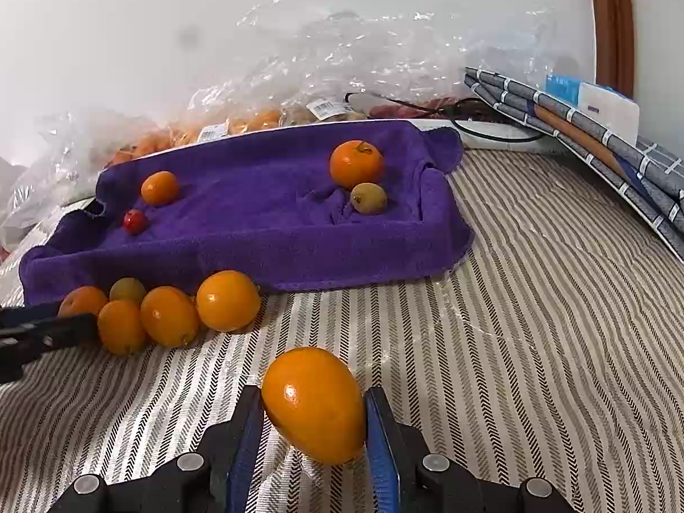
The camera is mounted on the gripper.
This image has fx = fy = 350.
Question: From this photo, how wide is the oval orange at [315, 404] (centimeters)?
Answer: 3.0 centimetres

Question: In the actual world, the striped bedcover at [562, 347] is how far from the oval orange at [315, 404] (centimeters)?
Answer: 13.2 centimetres

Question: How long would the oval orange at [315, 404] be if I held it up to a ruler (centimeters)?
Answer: 4.3 centimetres

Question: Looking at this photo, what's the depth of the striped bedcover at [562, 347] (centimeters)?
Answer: 14.3 centimetres

